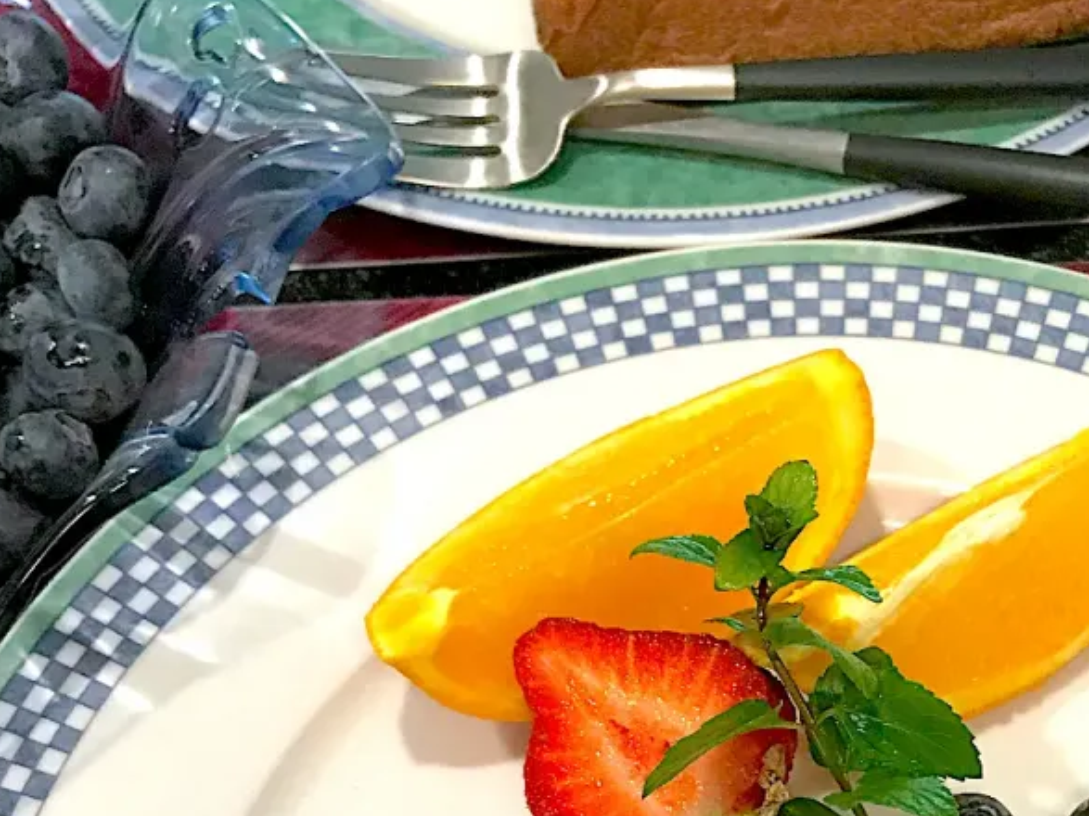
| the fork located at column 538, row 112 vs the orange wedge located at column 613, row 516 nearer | the orange wedge |
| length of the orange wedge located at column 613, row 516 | 8.4 centimeters |
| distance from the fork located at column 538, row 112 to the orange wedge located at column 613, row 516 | 10.2 centimeters |
